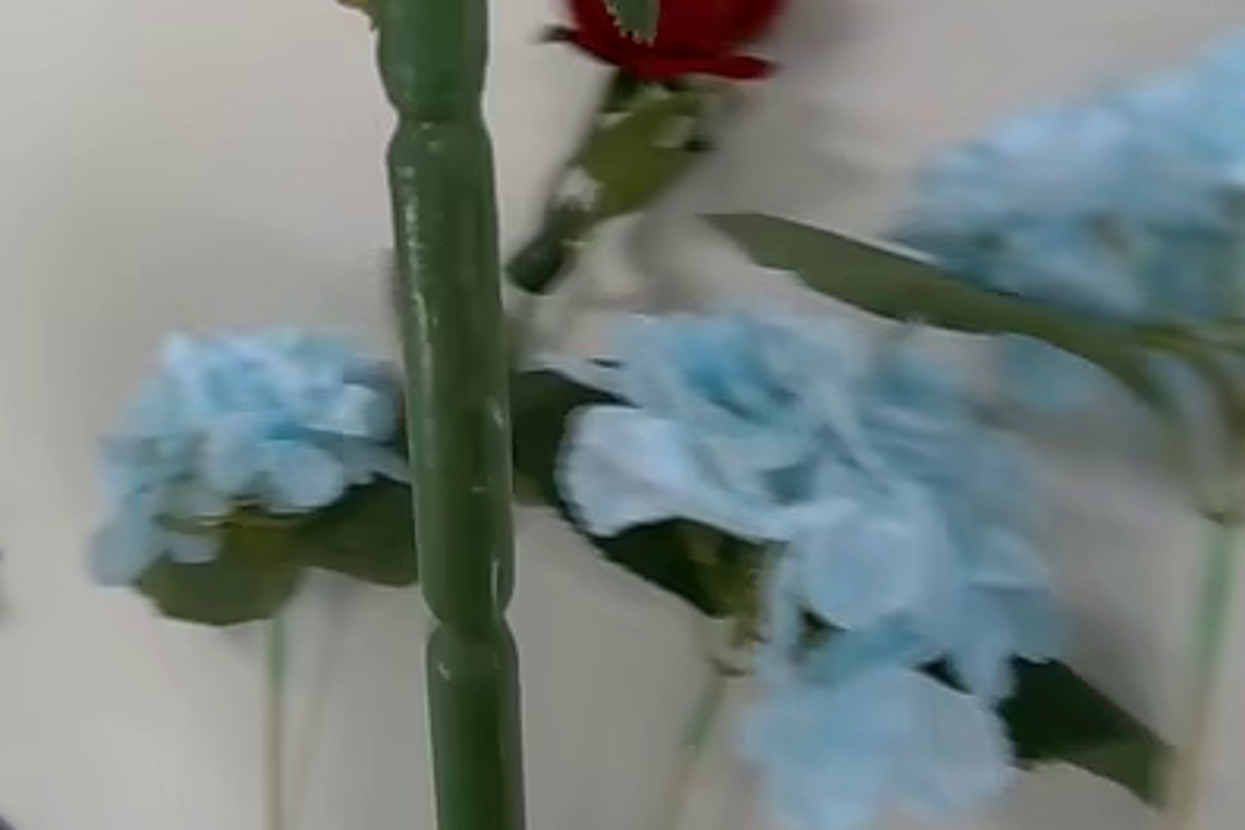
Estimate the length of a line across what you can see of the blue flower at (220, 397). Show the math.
True size: about 7.4 cm
Edges: (203, 337), (253, 509)
Apparent size = sqrt((253 - 203)^2 + (509 - 337)^2) = 179 px
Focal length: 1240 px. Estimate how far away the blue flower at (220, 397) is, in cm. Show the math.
Distance from the camera = focal length * true size / apparent size = 1240 * 7.4 / 179 = 51.3 cm
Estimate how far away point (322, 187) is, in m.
0.571
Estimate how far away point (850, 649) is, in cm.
30.1
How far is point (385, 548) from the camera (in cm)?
50.4
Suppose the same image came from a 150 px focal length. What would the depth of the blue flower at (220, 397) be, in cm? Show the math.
Distance from the camera = focal length * true size / apparent size = 150 * 7.4 / 179 = 6.2 cm
